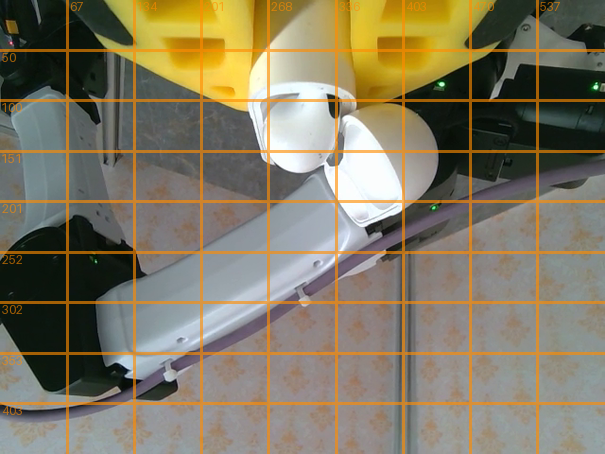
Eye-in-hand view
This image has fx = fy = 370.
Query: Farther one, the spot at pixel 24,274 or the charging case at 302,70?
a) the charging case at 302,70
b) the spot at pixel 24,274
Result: b) the spot at pixel 24,274
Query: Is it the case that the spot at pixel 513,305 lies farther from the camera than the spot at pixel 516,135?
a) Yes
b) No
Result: a) Yes
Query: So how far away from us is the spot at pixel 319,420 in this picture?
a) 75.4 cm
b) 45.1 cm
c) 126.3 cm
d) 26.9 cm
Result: a) 75.4 cm
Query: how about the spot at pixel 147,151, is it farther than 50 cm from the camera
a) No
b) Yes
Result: b) Yes
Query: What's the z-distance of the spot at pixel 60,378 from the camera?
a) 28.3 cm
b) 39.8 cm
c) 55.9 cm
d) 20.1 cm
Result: d) 20.1 cm
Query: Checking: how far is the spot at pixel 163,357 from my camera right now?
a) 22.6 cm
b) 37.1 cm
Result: a) 22.6 cm
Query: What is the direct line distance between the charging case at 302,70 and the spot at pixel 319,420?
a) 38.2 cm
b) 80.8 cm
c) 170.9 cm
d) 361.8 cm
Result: b) 80.8 cm
